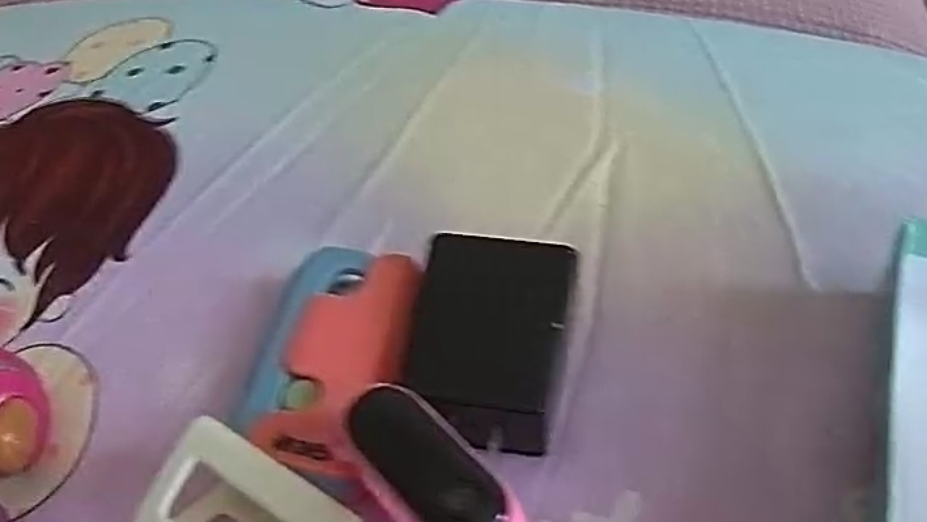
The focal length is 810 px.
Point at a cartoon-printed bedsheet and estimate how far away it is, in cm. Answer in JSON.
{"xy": [100, 187], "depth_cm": 26.5}
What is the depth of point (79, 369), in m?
0.219
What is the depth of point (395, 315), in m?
0.211
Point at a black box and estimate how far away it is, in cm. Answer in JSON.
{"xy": [492, 305], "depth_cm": 20.4}
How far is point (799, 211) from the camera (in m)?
0.259
